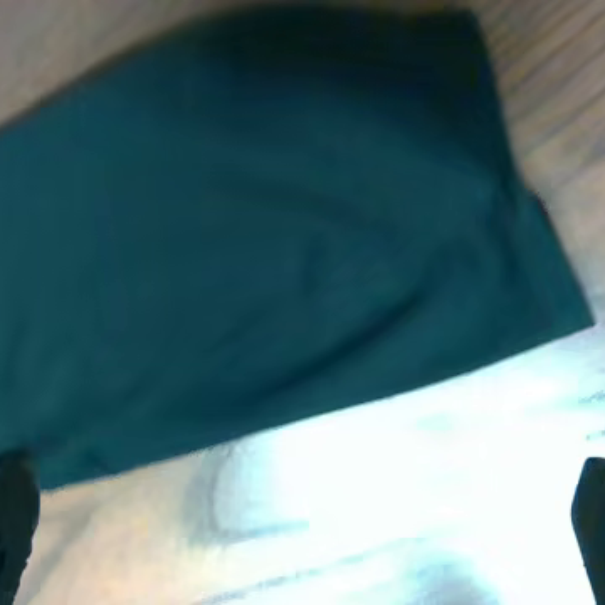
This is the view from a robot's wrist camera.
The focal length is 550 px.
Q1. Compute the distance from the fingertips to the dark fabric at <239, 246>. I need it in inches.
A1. 4.5 inches.

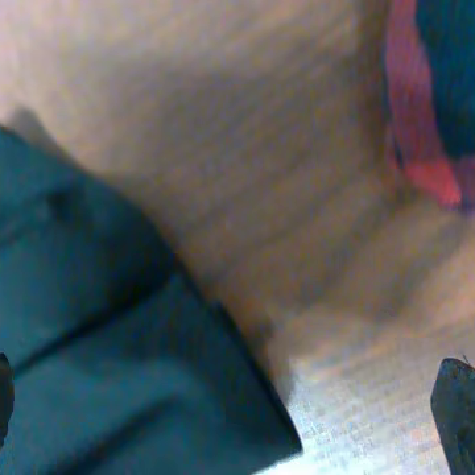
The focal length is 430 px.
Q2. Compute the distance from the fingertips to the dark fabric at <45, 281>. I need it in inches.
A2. 3.7 inches.

